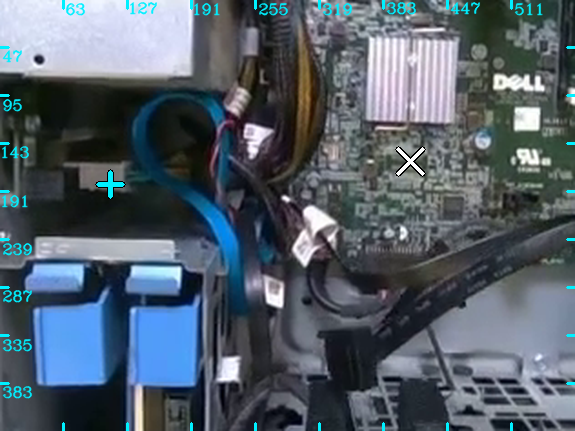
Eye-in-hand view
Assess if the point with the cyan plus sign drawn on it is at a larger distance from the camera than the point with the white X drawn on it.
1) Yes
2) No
2) No
